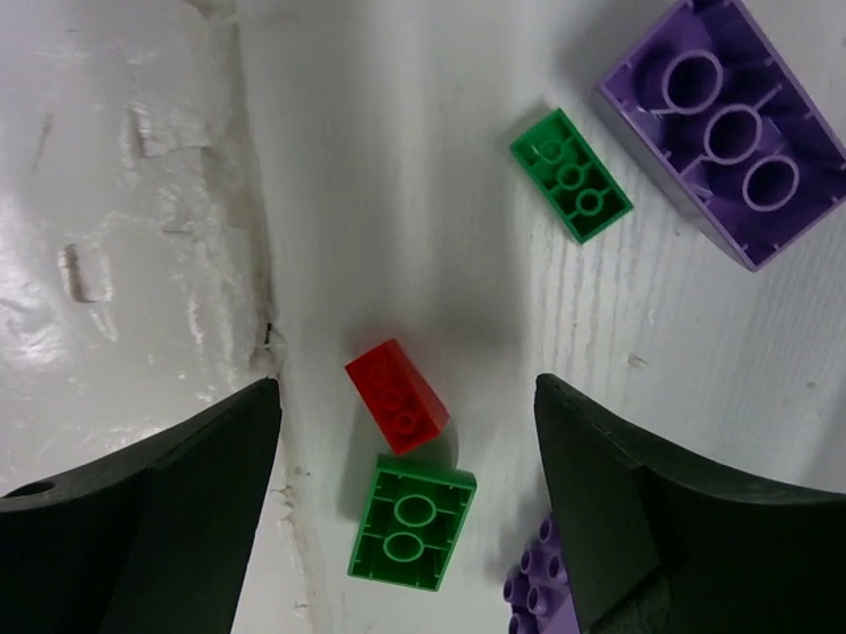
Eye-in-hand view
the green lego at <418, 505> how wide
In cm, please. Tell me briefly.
The real-world width of the green lego at <418, 505> is close to 3.0 centimetres.
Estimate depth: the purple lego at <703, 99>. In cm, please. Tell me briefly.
From the viewpoint of this photo, the purple lego at <703, 99> is 11.6 centimetres away.
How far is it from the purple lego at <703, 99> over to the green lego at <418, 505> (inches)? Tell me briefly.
From the purple lego at <703, 99> to the green lego at <418, 505> it is 5.4 inches.
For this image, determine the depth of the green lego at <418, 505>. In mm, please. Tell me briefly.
From the viewpoint of this photo, the green lego at <418, 505> is 168 millimetres away.
